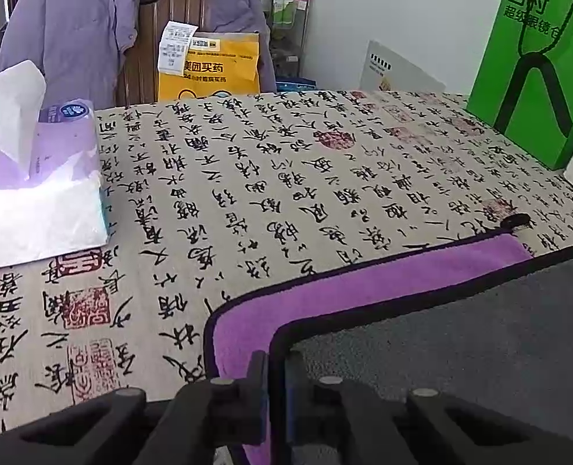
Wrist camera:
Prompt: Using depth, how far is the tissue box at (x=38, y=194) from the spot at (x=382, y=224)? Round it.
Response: 27 cm

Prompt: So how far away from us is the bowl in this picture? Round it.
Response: I don't see the bowl anywhere in the frame.

